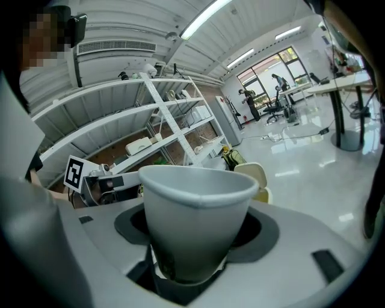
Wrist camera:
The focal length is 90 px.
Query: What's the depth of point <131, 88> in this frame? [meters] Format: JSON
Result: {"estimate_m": 0.885}
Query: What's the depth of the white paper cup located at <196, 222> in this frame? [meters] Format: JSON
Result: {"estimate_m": 0.047}
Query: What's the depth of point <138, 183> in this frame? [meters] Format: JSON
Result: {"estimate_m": 0.161}
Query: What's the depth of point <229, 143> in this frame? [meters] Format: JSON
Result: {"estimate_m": 2.563}
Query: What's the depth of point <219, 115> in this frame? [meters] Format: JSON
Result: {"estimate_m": 2.365}
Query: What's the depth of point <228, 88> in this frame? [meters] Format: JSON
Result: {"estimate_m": 4.072}
